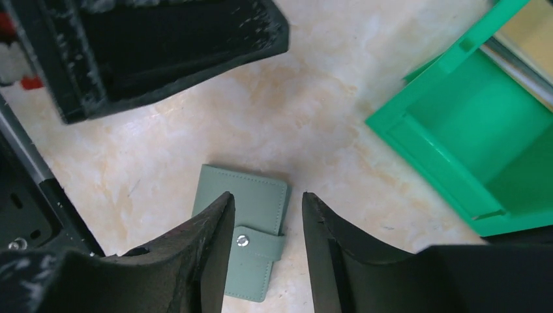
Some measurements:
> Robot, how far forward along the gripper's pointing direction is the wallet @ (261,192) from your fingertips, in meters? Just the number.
0.044
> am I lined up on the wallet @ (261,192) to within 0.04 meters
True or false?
False
